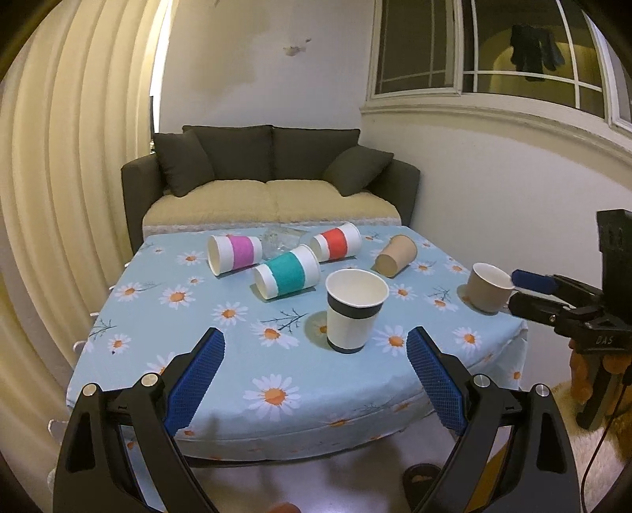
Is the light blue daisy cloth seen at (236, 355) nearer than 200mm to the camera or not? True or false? false
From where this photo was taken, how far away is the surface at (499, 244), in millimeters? 676mm
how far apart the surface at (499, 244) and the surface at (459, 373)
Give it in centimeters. 84.5cm
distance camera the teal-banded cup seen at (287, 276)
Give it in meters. 0.362m
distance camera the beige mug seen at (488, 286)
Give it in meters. 0.355m
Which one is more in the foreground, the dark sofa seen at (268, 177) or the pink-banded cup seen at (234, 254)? the pink-banded cup
